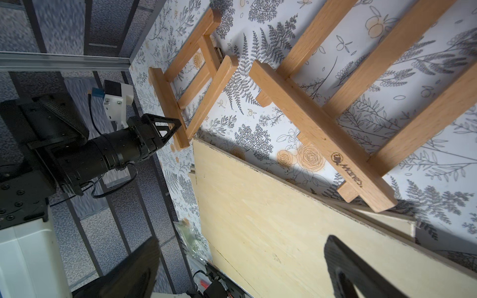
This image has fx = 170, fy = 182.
Question: Estimate the camera's range to the back easel at pixel (217, 70). Reply in plain English.
Answer: It's 26.5 cm away.

Question: Report the horizontal and vertical correction that brings the gripper in line with the back easel at pixel (217, 70). Reply in plain English.
Answer: Jog 3.9 cm to the left and 7.5 cm up.

